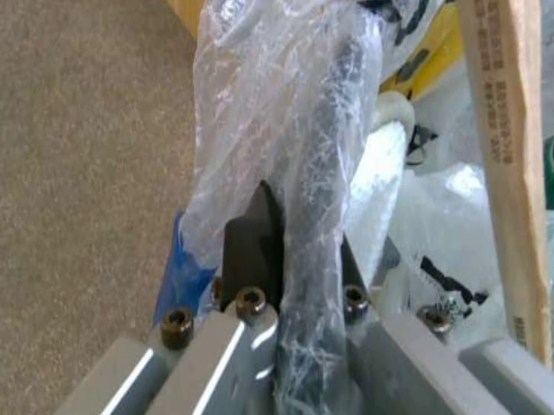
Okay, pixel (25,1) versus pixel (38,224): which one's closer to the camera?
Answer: pixel (38,224)
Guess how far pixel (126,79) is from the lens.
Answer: about 0.442 metres
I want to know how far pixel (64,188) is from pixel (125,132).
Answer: about 0.081 metres
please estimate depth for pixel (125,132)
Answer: about 0.415 metres
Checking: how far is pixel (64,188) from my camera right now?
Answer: about 0.378 metres
